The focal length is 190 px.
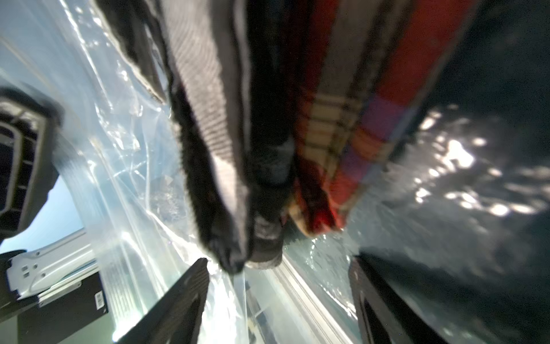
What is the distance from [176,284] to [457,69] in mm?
106

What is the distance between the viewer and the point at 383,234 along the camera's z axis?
2.93 inches

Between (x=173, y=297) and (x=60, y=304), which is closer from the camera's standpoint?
(x=173, y=297)

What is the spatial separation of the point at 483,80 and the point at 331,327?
0.545 feet

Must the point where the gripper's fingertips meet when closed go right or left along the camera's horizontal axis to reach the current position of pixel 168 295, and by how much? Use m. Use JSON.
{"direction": "left", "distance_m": 0.039}

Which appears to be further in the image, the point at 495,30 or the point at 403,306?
the point at 403,306

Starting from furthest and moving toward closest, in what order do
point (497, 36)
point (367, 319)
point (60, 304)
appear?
point (60, 304), point (367, 319), point (497, 36)

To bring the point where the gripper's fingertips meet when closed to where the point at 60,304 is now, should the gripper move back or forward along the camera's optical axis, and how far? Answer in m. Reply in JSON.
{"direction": "forward", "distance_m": 0.610}

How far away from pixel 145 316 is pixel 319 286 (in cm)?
10.9

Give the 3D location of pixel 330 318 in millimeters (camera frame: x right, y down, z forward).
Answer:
(41, 103, 139)

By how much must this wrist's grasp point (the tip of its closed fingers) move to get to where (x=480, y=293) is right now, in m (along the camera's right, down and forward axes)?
(0.058, -0.017, -0.041)

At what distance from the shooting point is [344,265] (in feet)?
0.334

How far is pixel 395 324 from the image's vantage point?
6.2cm

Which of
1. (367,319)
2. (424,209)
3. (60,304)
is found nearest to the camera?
(424,209)

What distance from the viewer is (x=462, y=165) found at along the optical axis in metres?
0.047

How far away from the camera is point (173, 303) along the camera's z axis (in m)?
0.067

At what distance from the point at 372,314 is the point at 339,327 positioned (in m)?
0.069

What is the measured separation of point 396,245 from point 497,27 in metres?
0.063

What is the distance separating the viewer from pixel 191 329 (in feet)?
0.267

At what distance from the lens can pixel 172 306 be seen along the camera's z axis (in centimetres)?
6.6

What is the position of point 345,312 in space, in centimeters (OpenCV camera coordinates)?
(4.4, 8.3, 11.7)

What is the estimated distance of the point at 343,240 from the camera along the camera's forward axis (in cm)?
9.6

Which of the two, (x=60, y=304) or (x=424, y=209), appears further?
(x=60, y=304)

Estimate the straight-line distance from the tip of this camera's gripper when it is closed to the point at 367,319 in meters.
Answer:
0.042

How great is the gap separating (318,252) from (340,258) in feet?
0.061

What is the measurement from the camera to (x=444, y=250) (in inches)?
2.28

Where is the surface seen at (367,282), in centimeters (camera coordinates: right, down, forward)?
(3.8, 4.4, 7.8)
